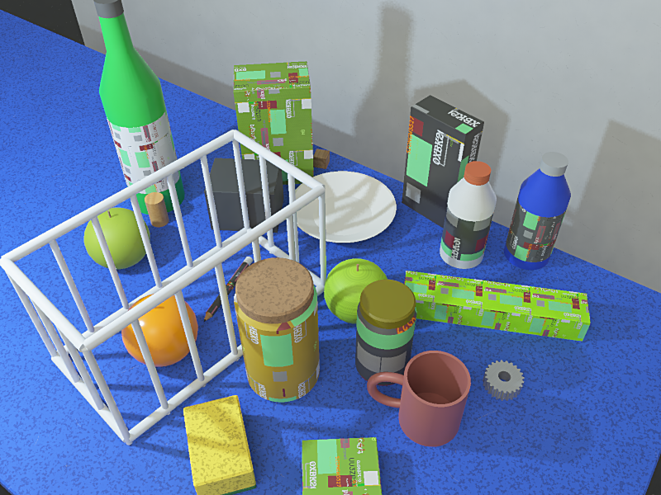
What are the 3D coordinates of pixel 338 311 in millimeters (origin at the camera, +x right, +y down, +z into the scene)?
(9, 74, 752)

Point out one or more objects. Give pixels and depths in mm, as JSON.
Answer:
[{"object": "cylinder", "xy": [156, 209], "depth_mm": 884}, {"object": "sponge", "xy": [218, 448], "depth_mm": 630}]

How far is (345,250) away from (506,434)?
31.8cm

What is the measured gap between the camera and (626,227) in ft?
3.788

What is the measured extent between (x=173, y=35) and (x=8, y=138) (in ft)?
2.132

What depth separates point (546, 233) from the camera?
79.9 cm

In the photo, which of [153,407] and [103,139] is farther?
[103,139]

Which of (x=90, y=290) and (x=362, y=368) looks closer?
(x=362, y=368)

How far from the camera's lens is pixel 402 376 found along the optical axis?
0.652 meters

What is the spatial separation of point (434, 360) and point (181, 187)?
0.463 meters

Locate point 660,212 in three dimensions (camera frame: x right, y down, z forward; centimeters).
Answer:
(56.0, -6.0, 109.8)

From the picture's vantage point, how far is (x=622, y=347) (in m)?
0.759

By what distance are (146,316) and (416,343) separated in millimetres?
310

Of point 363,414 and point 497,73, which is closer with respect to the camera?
point 363,414

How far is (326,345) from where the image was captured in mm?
764

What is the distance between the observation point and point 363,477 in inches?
24.45

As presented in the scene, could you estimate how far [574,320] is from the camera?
0.742m

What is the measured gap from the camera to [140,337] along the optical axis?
601mm
